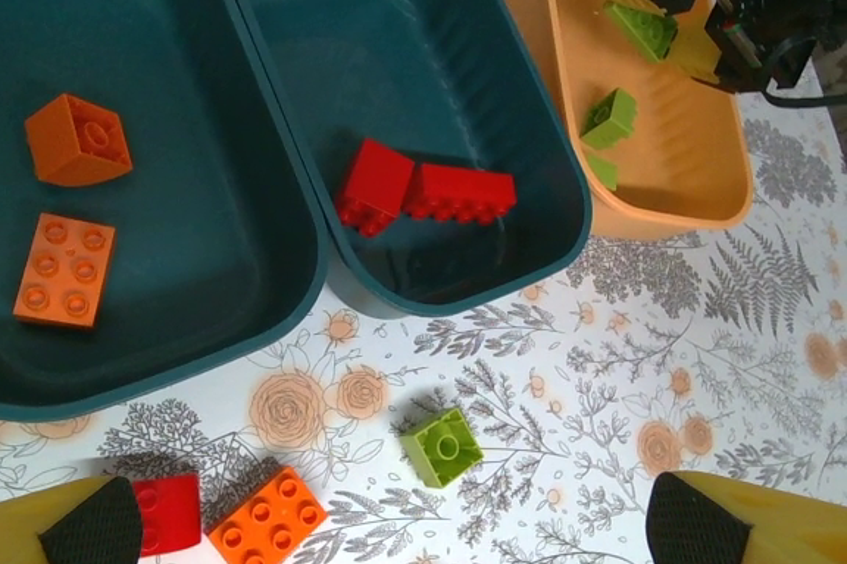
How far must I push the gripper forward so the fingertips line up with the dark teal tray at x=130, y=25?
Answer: Approx. 27.6 centimetres
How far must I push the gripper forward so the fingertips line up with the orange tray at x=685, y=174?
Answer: Approx. 37.3 centimetres
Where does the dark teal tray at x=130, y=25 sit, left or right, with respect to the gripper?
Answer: Left
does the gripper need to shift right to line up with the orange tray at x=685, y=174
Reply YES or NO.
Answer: YES
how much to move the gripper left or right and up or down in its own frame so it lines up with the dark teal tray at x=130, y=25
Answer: Left 14.2 centimetres, up 6.7 centimetres
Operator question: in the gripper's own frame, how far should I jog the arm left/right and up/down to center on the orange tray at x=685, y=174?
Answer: Right 23.5 centimetres, down 4.0 centimetres
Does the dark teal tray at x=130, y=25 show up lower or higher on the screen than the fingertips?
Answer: Higher
